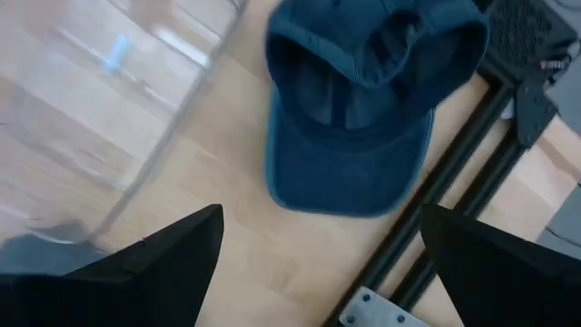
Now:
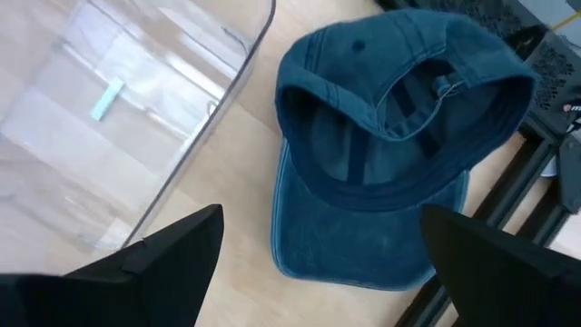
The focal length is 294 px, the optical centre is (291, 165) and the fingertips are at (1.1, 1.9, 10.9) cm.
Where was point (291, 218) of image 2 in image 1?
[283, 159]
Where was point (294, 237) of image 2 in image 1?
[286, 175]
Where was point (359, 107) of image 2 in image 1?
[338, 56]
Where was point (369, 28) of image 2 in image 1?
out of view
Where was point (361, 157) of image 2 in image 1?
[343, 103]
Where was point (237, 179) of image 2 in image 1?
[234, 125]
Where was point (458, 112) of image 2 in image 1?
[428, 59]
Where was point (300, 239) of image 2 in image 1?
[292, 177]
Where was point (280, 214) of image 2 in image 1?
[273, 155]
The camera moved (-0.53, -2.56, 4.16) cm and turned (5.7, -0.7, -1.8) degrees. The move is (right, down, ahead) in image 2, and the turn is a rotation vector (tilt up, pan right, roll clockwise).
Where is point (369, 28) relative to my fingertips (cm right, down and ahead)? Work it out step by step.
In image 1: out of view, so can't triangulate
Estimated depth ≈ 24.8 cm
Right of the camera = (x - centre x) × depth / focal length = (369 - 291) × 24.8 / 294 = 6.6 cm
Down from the camera = (y - centre y) × depth / focal length = (28 - 165) × 24.8 / 294 = -11.6 cm
Offset = (right, down, depth) - fingertips = (6.6, -11.6, 24.8) - (1.1, 1.9, 10.9) = (5.5, -13.5, 13.9) cm
Would closing now pinch that exact spot? no
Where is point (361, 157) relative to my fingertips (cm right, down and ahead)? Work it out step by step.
In image 1: (343, 103)
Lens distortion: small
Without the rotation = (343, 103) rotated by (-5.7, 0.7, 1.8) degrees = (347, 135)
Shift in y = 135 - 157 = -22 px
Pixels from centre = 135 - 165 = -30 px
Depth = (focal length × move down - pixels from centre × move ahead) / shift = (294 × (-2.56) - (-30) × 4.16) / (-22) = (-752.64 - (-124.8)) / (-22) = -627.84 / (-22) = 28.5 cm
Right of the camera = (x - centre x) × depth / focal length = (361 - 291) × 28.5 / 294 = 6.8 cm
Down from the camera = (y - centre y) × depth / focal length = (157 - 165) × 28.5 / 294 = -0.8 cm
Offset = (right, down, depth) - fingertips = (6.8, -0.8, 28.5) - (1.1, 1.9, 10.9) = (5.7, -2.7, 17.6) cm
Would closing now pinch that exact spot? no
